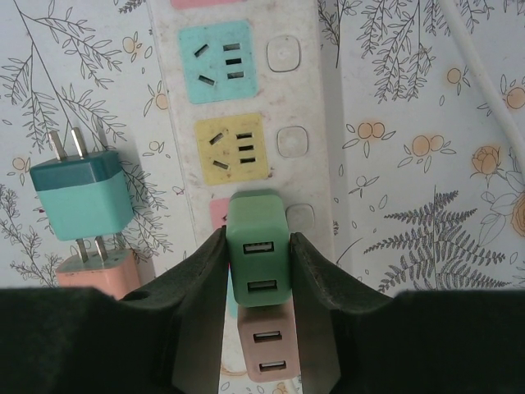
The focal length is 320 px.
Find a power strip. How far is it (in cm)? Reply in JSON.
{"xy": [241, 61], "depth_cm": 15.3}
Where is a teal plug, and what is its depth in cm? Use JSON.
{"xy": [80, 189], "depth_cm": 17.2}
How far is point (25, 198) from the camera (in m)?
0.200
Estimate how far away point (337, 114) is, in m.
0.191
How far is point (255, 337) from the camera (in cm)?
14.4
